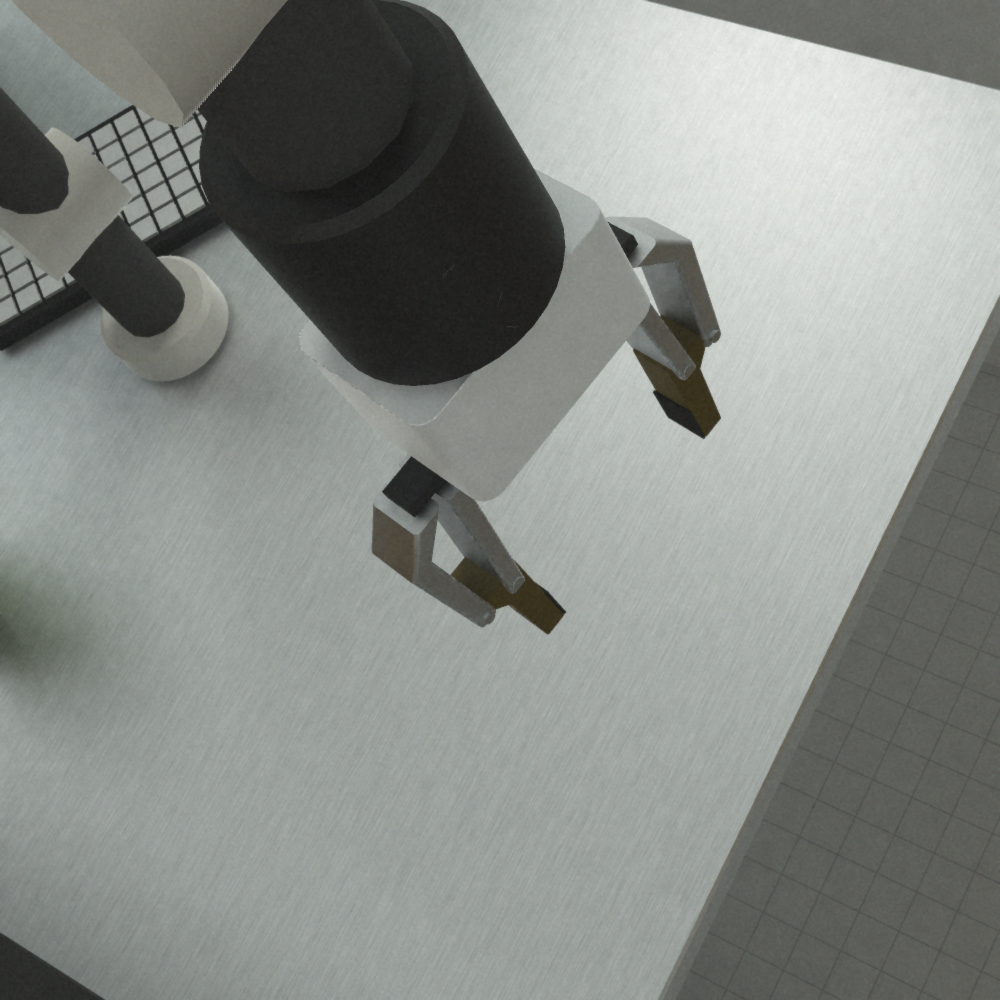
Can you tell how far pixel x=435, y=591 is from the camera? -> 20.6 inches, roughly.
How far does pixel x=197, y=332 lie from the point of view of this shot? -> Pixel x=197, y=332 sits about 43.6 inches away.
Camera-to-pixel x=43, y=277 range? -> I'd say 46.7 inches.
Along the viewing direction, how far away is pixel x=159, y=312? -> Roughly 43.1 inches.
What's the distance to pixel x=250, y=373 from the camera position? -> Estimated at 44.1 inches.
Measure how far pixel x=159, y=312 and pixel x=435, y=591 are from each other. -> approx 24.6 inches
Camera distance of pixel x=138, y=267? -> I'd estimate 41.8 inches.
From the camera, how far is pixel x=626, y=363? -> It's about 41.0 inches away.
